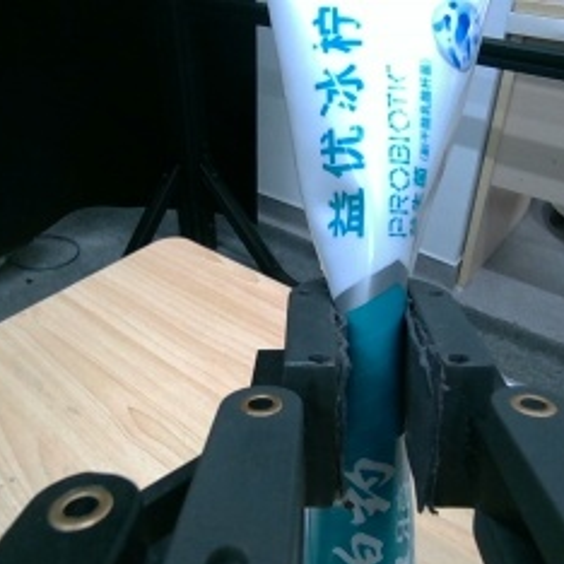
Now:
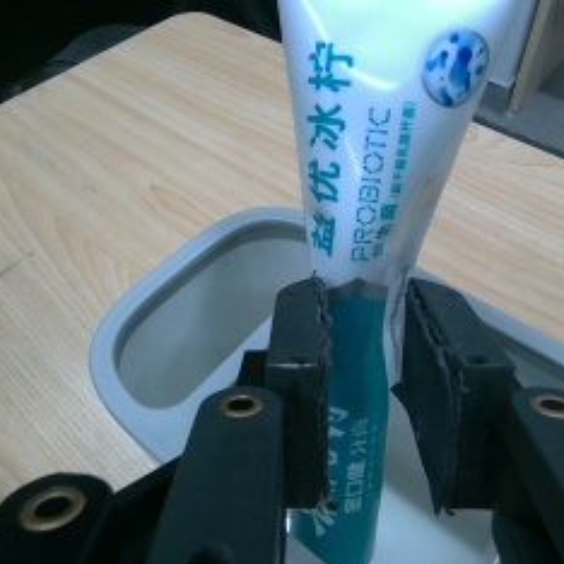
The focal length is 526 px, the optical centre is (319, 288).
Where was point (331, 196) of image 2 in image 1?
moved
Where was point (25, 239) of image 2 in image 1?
[7, 463]
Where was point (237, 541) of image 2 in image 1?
on the gripper
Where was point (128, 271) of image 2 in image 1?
hidden
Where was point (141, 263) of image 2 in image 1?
hidden
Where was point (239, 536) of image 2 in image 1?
on the gripper
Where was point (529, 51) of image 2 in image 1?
[470, 237]
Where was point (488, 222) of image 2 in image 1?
hidden
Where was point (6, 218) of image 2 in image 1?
out of view
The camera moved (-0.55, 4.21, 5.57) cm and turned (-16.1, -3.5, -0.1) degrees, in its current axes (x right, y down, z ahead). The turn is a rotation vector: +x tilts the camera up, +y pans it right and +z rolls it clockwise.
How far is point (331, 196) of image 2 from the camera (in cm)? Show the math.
Same point in image 1: it moved, so can't triangulate
Estimated depth ≈ 8.4 cm
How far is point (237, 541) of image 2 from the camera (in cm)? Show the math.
Same point in image 1: it moves with the camera, so can't triangulate
Estimated depth ≈ 4.9 cm
